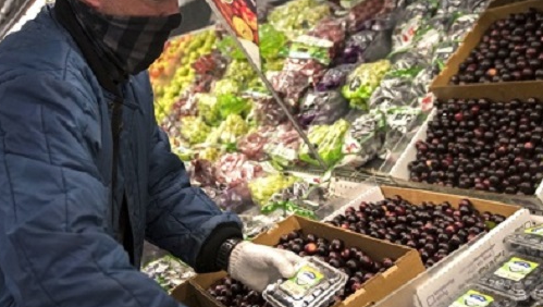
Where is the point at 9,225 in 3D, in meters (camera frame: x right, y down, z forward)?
(-0.47, 0.13, 1.15)

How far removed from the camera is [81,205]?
1.18 m

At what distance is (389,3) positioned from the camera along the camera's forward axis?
427 centimetres

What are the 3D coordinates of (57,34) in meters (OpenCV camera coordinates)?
(-0.48, -0.26, 1.43)

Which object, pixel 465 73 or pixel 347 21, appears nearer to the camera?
pixel 465 73

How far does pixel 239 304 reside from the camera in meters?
1.95

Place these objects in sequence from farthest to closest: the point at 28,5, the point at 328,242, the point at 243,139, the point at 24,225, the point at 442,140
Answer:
the point at 28,5, the point at 243,139, the point at 442,140, the point at 328,242, the point at 24,225

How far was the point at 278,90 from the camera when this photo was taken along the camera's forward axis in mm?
4301

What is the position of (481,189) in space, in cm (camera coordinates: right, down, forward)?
(79, 14, 244)

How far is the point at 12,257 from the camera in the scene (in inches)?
45.2

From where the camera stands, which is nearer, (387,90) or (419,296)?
(419,296)

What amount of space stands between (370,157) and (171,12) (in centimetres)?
194

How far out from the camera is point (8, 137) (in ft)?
3.92

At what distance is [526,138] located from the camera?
2.43 metres

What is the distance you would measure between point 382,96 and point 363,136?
1.00ft

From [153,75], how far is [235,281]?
180 inches

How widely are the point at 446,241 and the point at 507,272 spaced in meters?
0.24

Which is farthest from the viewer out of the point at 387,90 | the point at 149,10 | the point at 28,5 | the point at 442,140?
the point at 28,5

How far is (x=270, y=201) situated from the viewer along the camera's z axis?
3335 mm

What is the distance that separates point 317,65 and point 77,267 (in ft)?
10.7

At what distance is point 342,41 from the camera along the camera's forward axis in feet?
14.1

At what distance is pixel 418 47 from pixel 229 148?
4.68 feet

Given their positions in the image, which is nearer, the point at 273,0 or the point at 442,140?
the point at 442,140
